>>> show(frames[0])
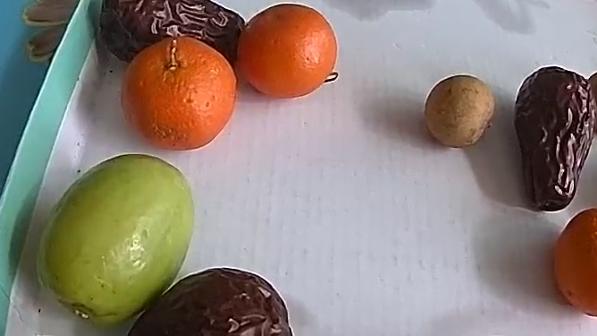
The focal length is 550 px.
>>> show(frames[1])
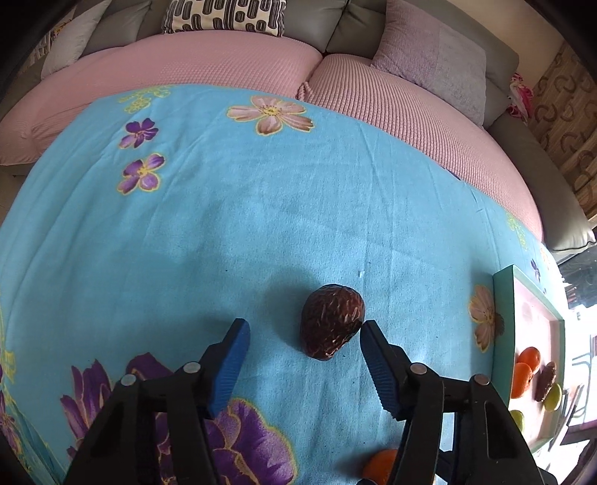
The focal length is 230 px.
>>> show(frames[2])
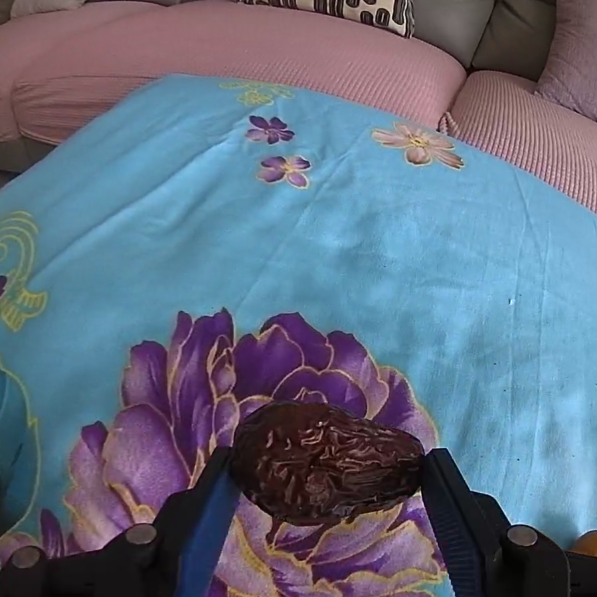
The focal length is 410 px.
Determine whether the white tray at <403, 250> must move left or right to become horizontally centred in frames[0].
left
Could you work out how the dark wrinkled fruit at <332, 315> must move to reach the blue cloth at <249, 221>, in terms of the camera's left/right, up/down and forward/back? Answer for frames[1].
left: 50 millimetres, up: 54 millimetres and forward: 33 millimetres
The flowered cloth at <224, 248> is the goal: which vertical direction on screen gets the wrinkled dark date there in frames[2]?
up
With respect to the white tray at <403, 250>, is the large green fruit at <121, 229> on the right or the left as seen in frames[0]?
left
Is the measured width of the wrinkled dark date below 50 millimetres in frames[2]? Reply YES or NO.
YES
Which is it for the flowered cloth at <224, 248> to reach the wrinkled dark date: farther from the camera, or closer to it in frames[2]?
closer
